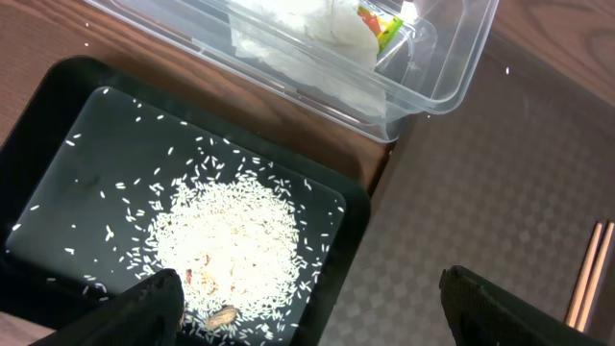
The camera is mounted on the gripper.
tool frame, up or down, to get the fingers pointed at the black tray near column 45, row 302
The gripper should go down.
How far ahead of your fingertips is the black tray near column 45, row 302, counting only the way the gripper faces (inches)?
Roughly 4.0 inches ahead of the tips.
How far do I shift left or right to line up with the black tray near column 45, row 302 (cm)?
20.7 centimetres to the left, more or less.
